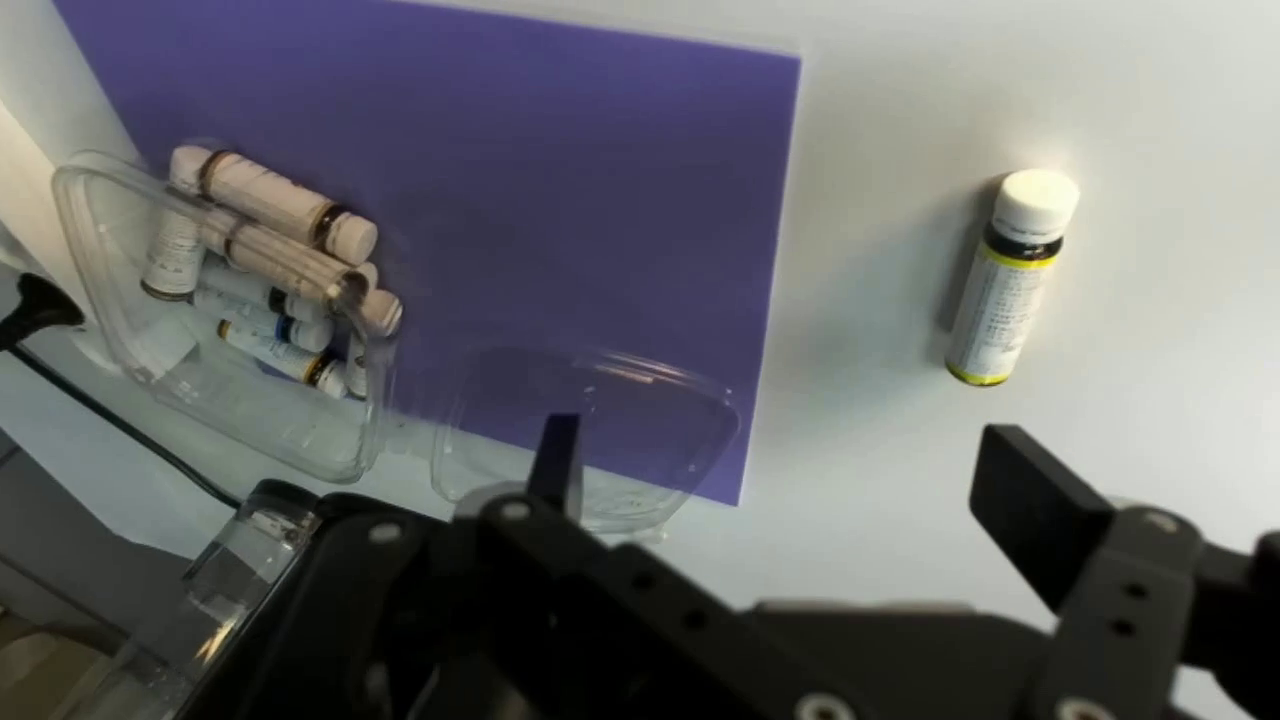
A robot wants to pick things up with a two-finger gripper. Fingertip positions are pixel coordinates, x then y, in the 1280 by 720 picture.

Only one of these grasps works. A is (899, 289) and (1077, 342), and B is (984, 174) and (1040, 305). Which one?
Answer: A

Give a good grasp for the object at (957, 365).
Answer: [[936, 261], [1072, 282]]

